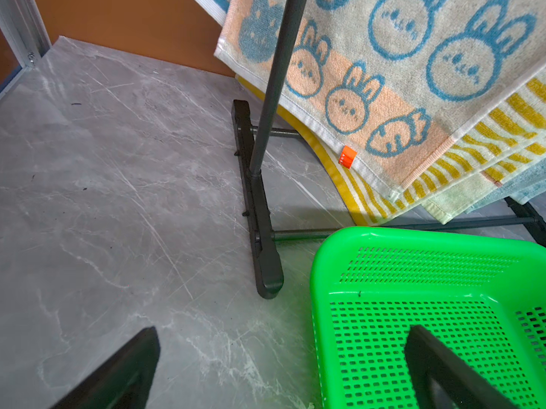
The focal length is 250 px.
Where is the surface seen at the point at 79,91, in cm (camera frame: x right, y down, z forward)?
(-29.2, -16.2, 39.4)

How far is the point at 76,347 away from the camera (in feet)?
0.782

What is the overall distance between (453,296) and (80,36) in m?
0.722

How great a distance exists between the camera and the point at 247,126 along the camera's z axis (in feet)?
1.356

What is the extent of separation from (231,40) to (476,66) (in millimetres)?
228

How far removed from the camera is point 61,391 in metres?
0.222

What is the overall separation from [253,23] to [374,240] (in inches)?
9.42

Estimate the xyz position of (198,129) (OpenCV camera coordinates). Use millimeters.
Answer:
(-120, -115, 414)

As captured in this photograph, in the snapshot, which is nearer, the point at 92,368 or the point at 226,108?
the point at 92,368

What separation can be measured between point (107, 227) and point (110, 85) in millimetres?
245

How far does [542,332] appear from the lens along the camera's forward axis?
32.5 cm

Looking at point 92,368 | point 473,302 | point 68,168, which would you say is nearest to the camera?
point 92,368

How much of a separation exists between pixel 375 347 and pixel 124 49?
0.600m

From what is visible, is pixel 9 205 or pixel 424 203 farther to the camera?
pixel 424 203

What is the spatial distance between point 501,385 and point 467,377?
1.205 ft

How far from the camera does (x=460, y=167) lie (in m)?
0.291

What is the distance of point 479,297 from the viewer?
36.8cm

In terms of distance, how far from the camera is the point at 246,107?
17.06 inches

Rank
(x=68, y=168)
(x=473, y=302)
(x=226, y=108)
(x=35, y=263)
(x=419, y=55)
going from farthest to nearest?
(x=226, y=108) > (x=473, y=302) > (x=68, y=168) > (x=35, y=263) > (x=419, y=55)

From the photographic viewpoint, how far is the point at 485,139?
25.2 cm

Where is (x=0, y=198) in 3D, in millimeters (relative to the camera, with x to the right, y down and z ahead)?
(-295, -7, 289)

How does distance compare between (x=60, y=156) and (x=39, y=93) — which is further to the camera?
(x=39, y=93)

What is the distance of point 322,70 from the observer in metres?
0.253
